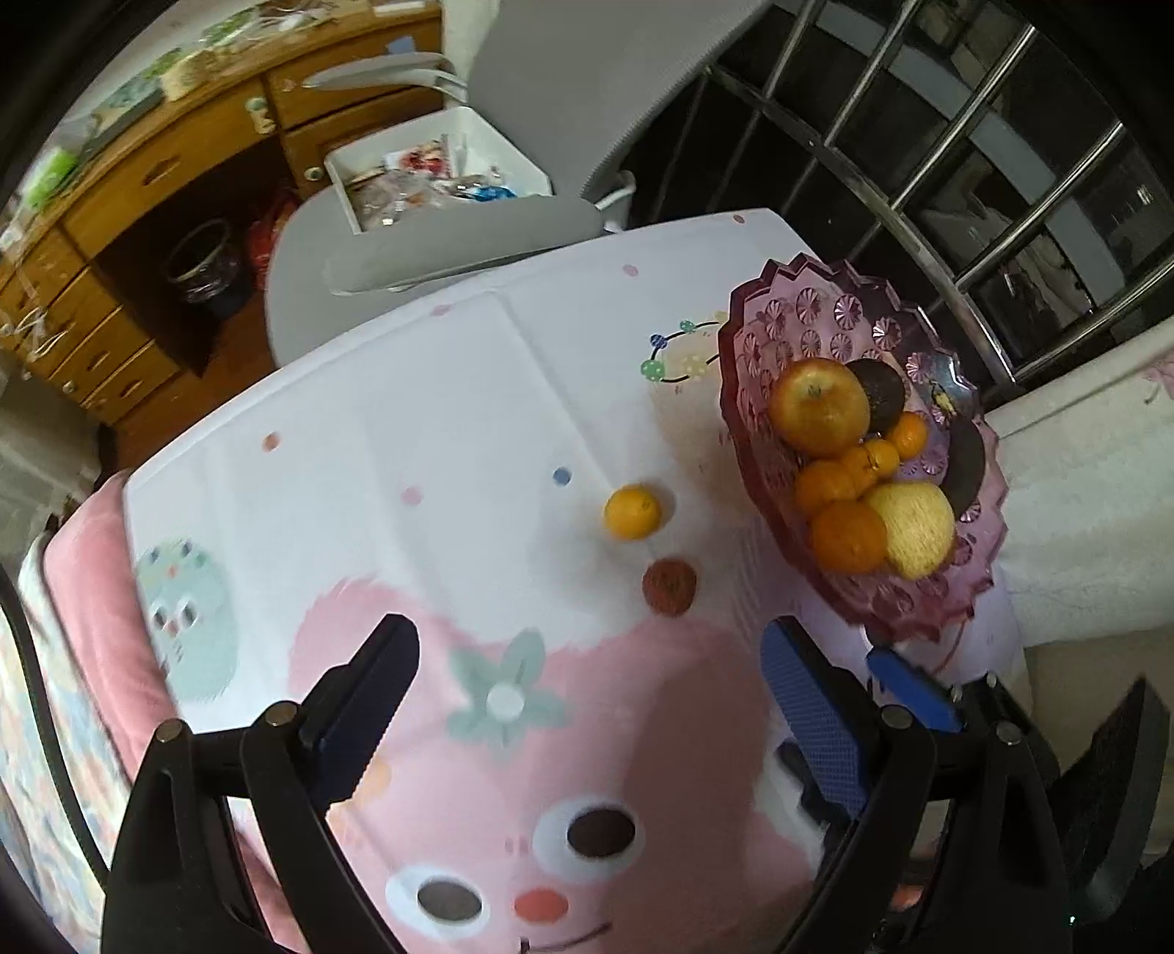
Q1. Suppose the arm on whichever side of the frame is closer handles the avocado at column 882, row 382. Is that the right-side arm?
A1. yes

Q2. Would a coin placed midway between the yellow round fruit at column 633, row 508 and the avocado be on the right of the avocado in the photo?
A2. no

Q3. Using column numbers that increase to the right, is the column of the yellow round fruit at column 633, row 508 the smaller number compared with the small orange at column 907, row 435?
A3. yes

Q4. Ignoring the half of the frame that the small orange at column 907, row 435 is in, which half remains to look at, right or left?
A4. left

